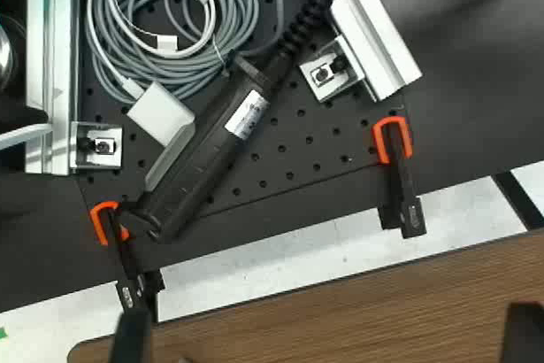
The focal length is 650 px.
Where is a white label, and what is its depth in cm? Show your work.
Pixel: (250, 111)
Edges: (234, 134), (262, 97)
Size in pixels = √((262 − 234)² + (134 − 97)²) = 46 px
Real size ≈ 3.9 cm
Depth = focal length × real size ÷ size in pixels = 650 × 3.9 ÷ 46 = 55.1 cm
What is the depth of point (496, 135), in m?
0.577
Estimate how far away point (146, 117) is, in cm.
58.4
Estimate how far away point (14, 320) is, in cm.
141.1
